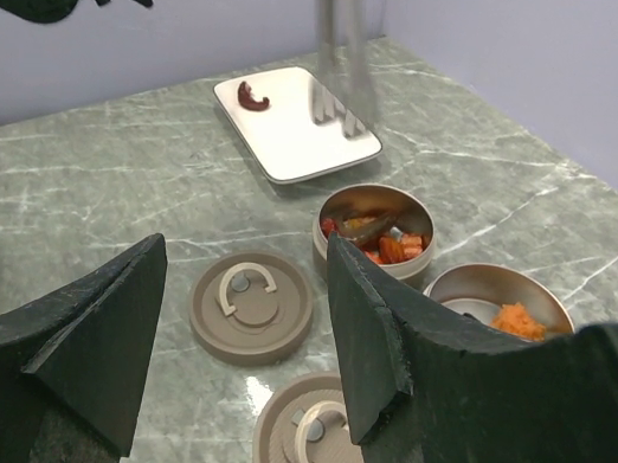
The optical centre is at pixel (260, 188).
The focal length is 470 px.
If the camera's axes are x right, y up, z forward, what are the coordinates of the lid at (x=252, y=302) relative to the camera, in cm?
(-0.6, -10.5, 42.6)
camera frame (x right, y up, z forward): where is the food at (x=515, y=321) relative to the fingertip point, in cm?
(21.1, -8.9, 22.1)
